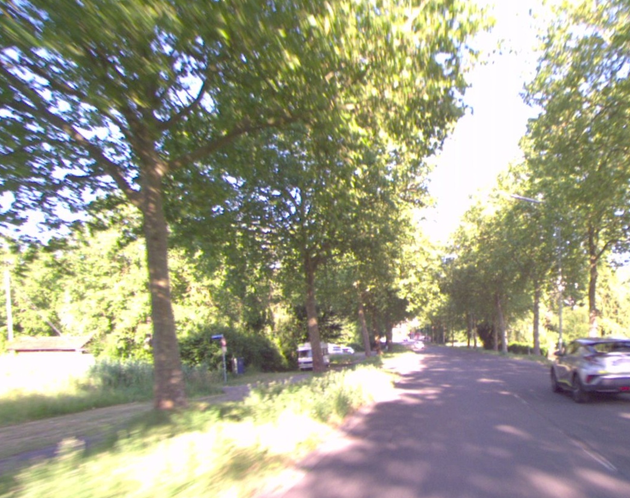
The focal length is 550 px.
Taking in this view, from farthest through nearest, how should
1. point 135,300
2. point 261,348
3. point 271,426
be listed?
point 261,348 > point 135,300 > point 271,426

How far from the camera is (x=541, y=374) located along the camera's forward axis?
20927 mm

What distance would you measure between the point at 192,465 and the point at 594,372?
7.69 m

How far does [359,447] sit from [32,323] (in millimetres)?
74865

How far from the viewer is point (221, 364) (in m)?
39.0

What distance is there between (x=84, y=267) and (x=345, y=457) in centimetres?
3533

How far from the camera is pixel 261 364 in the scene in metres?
48.5

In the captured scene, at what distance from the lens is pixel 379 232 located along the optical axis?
21.1 metres

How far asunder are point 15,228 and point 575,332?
69.7m

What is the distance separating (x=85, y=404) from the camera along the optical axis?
981 inches

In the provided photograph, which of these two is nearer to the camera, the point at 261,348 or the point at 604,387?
the point at 604,387

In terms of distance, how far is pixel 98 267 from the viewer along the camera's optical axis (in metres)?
41.1

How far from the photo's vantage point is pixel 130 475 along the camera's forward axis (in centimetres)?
665

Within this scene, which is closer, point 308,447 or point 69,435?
point 308,447

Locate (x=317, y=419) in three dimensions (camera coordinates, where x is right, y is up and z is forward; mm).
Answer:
(99, -3016, 9670)

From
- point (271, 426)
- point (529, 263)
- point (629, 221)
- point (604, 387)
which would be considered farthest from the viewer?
point (529, 263)

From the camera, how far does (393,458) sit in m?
7.56

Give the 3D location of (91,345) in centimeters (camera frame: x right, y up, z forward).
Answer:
(-1384, -658, 3960)

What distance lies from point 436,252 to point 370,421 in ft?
117

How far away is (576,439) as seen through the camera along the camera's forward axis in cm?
751

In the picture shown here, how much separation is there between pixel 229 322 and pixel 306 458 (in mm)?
38519

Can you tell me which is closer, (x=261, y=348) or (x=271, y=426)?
(x=271, y=426)

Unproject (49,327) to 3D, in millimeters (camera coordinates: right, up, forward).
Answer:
(-31634, -10570, 77682)
